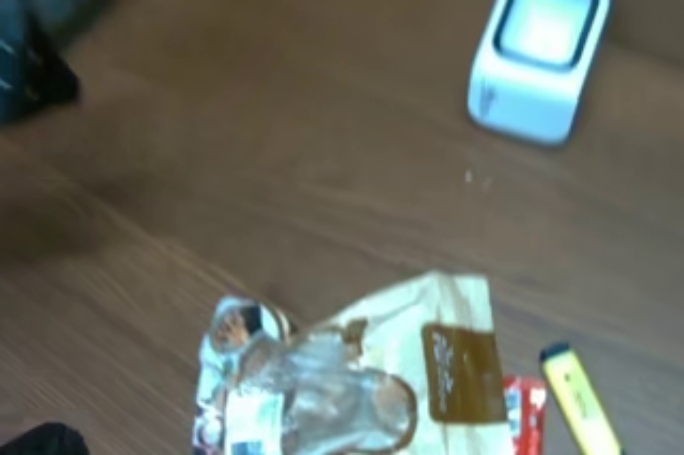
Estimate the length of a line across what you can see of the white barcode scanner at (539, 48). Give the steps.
Actual span ≈ 8.9 cm
Edge pixels: (485, 31), (589, 65)
Span in pixels = √((589 − 485)² + (65 − 31)²) = 109 px
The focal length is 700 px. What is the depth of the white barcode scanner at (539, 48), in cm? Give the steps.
Depth = focal length × actual span / span in pixels = 700 × 8.9 / 109 = 57.2 cm
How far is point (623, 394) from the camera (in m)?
0.497
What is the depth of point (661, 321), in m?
0.521
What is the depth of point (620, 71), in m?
0.634
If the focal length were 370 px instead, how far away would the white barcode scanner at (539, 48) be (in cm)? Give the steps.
Depth = focal length × actual span / span in pixels = 370 × 8.9 / 109 = 30.2 cm
